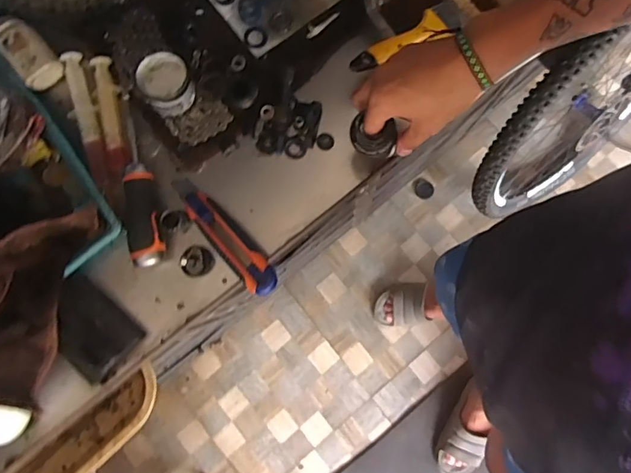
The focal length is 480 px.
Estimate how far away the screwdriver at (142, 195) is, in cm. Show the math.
Edges: (127, 103), (144, 268)
Actual size across the view ≈ 18.7 cm
Apparent size = sqrt((144 - 127)^2 + (268 - 103)^2) = 166 px
Depth = focal length * actual size / apparent size = 480 * 18.7 / 166 = 54.1 cm
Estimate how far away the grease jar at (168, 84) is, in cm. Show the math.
Edges: (164, 51), (164, 118)
Actual size across the view ≈ 7.6 cm
Apparent size = 118 - 51 = 67 px
Depth = focal length * actual size / apparent size = 480 * 7.6 / 67 = 54.4 cm
